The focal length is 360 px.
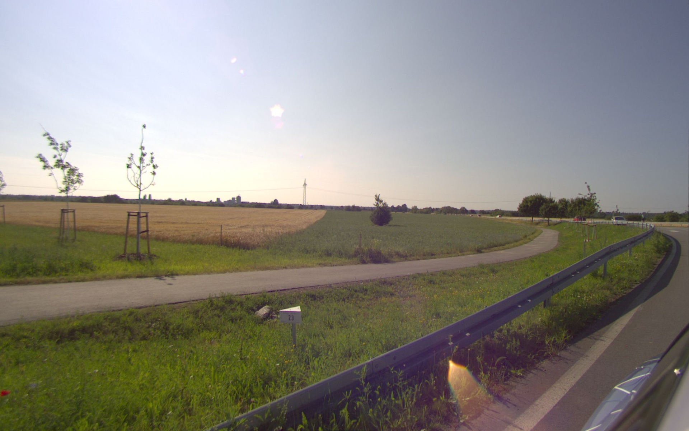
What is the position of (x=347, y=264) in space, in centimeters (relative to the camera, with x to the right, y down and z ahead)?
(32, 213, 1473)

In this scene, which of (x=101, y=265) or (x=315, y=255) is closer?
(x=101, y=265)

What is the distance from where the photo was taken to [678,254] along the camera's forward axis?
1248cm

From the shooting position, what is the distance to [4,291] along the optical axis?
751 centimetres

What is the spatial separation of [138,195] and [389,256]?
1120cm

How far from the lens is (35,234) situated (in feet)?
76.1

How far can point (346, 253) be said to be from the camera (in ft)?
57.5

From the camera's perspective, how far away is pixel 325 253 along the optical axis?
17.5m

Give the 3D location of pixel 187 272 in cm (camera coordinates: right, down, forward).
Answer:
(-457, 174, 1069)

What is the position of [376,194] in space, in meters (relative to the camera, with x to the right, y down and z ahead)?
(7.94, -3.47, 76.51)

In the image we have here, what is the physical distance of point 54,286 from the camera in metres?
8.23

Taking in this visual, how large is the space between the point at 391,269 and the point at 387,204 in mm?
63864

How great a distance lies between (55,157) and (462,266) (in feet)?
71.7

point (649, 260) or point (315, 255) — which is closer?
point (649, 260)

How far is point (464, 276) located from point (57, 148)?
72.8ft

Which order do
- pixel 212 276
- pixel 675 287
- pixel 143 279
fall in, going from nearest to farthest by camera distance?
pixel 675 287, pixel 143 279, pixel 212 276

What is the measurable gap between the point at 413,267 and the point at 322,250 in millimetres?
4252

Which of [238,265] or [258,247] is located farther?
[258,247]

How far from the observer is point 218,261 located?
13.8 meters

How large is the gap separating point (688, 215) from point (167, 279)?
87225mm

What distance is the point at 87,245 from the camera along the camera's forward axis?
1760 cm

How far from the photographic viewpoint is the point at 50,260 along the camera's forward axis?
9758 millimetres

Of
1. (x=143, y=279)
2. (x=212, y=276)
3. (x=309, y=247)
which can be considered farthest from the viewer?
(x=309, y=247)
